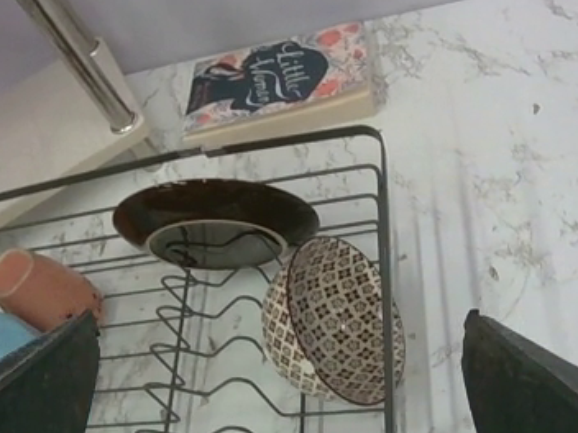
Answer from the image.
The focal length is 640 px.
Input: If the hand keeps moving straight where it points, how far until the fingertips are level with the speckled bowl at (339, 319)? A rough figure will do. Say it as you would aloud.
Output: nineteen centimetres
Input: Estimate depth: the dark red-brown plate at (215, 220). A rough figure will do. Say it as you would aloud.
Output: forty-five centimetres
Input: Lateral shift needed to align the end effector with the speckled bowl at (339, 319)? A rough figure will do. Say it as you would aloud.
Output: right four centimetres
